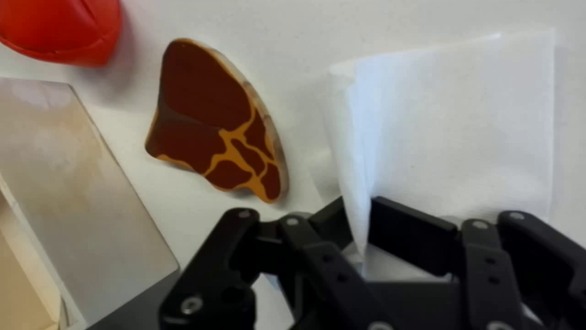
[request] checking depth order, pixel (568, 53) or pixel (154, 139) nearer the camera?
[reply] Pixel (568, 53).
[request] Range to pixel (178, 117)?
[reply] 17.0 centimeters.
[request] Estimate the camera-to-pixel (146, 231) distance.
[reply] 19.2 centimeters.
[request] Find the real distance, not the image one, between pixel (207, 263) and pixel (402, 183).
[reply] 9.5 centimeters.
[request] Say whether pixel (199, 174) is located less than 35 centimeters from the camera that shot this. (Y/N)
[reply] Y.
